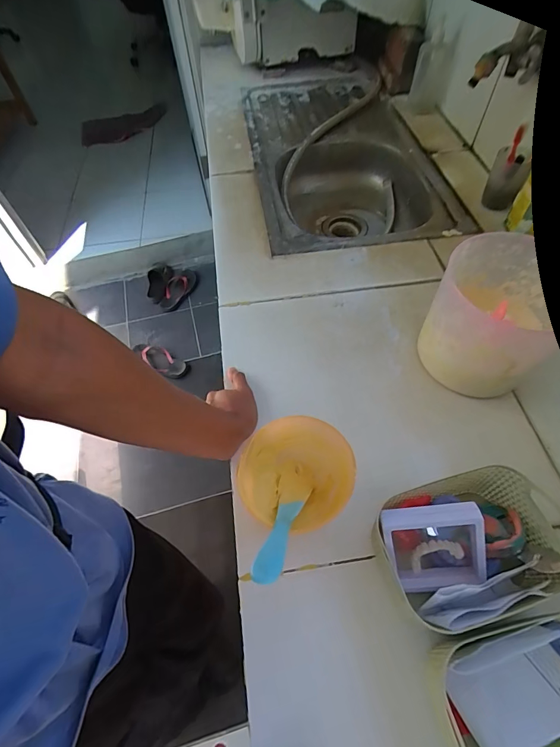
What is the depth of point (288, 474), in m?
0.374
